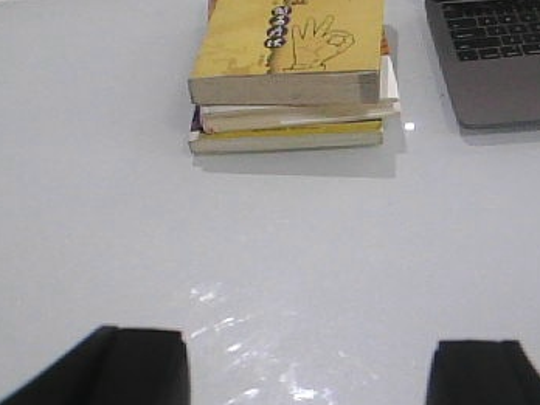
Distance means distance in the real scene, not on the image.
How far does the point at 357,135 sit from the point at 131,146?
0.606 feet

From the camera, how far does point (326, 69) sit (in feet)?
1.852

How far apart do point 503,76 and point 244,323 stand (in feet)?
1.050

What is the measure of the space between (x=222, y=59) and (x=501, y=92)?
0.753 ft

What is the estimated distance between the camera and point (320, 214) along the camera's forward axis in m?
0.545

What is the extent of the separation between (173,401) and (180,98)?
1.928ft

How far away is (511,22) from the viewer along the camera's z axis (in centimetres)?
69.6

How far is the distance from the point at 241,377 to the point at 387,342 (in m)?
0.090

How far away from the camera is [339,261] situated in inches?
20.06

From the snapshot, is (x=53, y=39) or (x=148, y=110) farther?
(x=53, y=39)

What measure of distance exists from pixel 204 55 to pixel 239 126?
0.063 metres

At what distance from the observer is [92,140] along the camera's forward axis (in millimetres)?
638

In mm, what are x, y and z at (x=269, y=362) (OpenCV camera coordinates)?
(0, 95, 453)

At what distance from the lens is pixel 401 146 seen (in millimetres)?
594

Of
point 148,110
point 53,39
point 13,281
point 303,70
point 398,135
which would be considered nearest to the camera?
point 13,281

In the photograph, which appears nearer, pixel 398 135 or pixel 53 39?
pixel 398 135

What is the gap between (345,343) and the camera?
458mm

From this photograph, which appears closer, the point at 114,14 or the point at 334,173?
the point at 334,173

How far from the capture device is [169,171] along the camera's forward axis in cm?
59.9

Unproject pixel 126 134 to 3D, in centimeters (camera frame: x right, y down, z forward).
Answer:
(-11.9, -5.7, 64.1)

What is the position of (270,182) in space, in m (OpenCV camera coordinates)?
(0.001, -0.015, 0.578)

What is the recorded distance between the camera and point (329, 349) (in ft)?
1.494

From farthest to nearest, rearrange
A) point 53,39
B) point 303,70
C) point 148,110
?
point 53,39
point 148,110
point 303,70
